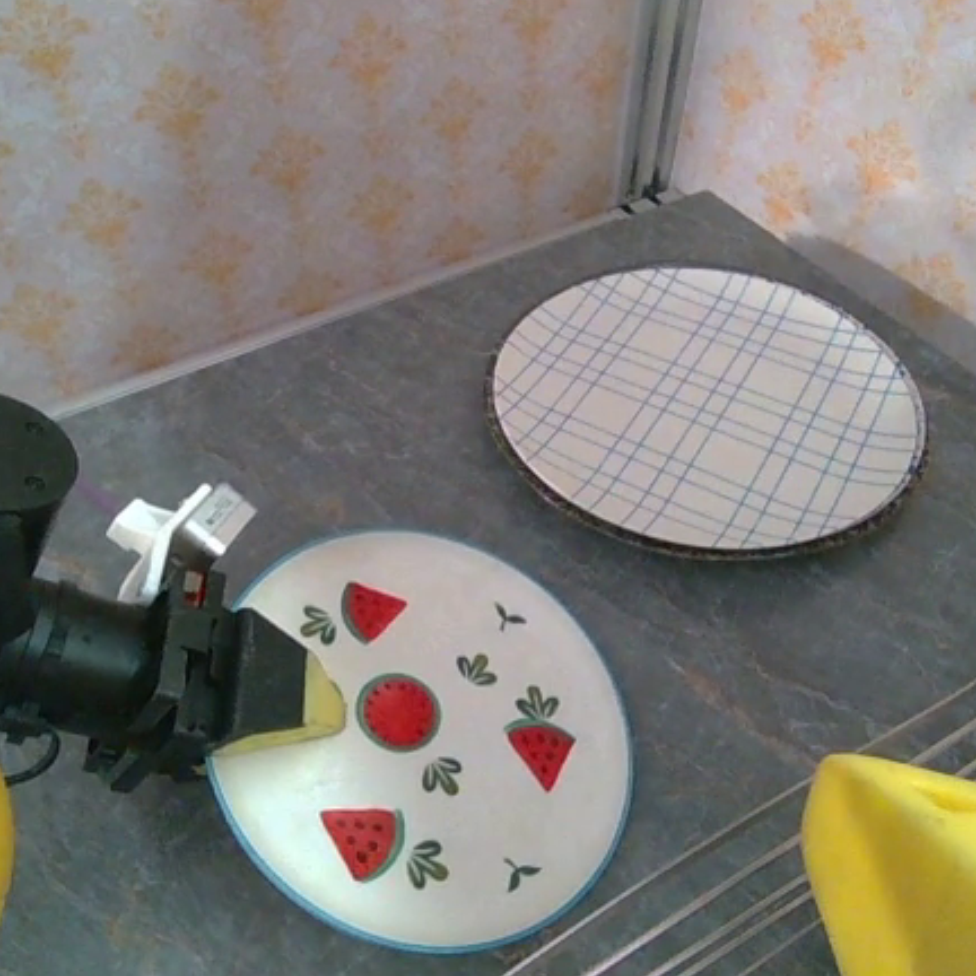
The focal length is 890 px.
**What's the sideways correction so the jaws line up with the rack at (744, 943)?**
right by 144 millimetres

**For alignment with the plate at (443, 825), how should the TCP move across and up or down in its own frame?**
right by 17 millimetres, down by 240 millimetres

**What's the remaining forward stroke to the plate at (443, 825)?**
212 millimetres

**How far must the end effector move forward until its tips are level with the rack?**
178 millimetres

